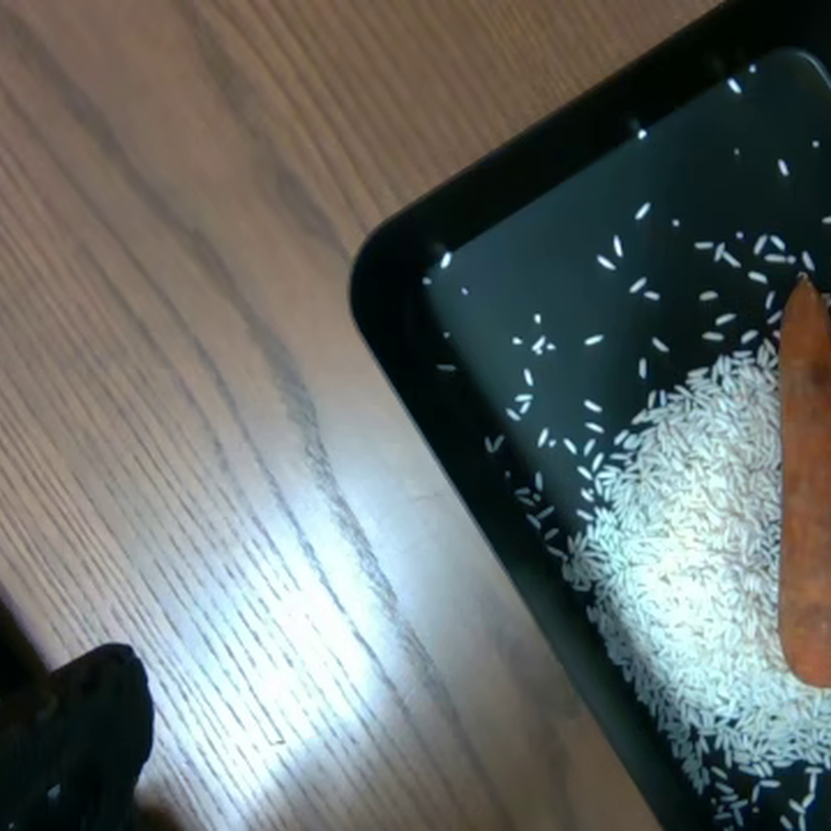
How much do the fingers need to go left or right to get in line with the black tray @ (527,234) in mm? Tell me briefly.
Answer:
12 mm to the right or so.
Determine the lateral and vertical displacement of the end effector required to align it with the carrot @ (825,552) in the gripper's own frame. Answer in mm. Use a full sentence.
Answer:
It's 103 mm to the right and 68 mm down in the gripper's frame.
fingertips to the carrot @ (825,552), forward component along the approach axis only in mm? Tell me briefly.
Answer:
That'd be 120 mm.
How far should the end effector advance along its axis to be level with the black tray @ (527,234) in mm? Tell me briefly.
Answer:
The black tray @ (527,234) is 191 mm ahead.
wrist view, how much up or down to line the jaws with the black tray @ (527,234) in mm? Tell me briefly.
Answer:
Approximately 15 mm up.
